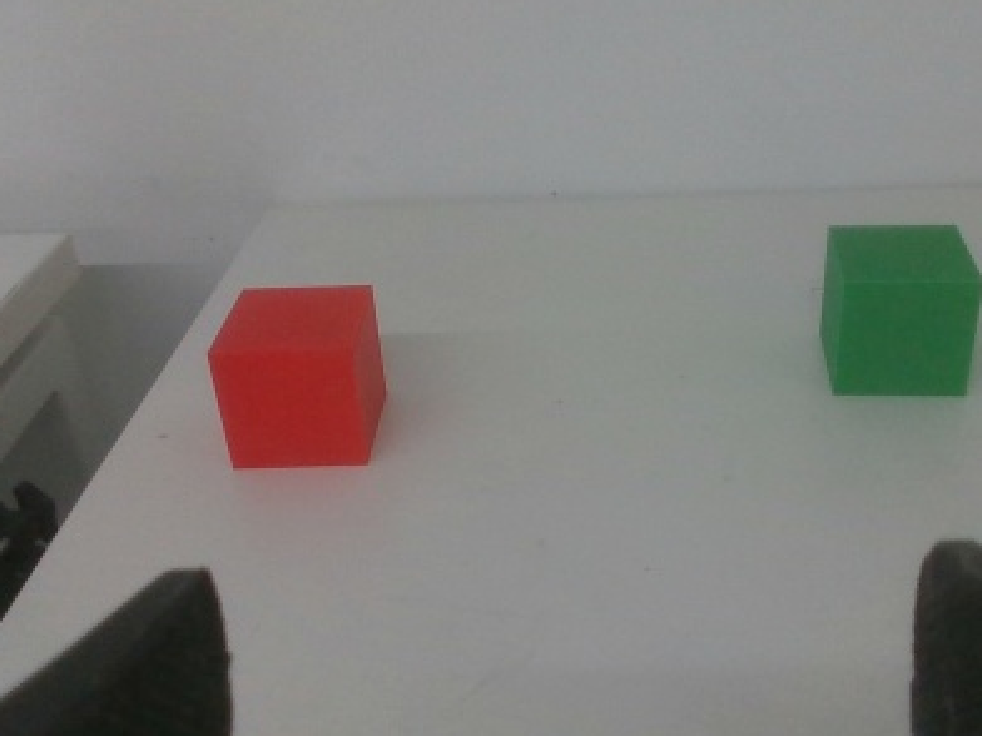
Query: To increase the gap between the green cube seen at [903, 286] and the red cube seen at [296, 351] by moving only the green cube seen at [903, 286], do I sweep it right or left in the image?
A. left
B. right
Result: B
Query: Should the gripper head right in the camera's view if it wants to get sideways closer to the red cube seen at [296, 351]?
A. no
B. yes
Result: A
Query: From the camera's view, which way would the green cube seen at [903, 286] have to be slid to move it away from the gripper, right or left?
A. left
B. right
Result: B
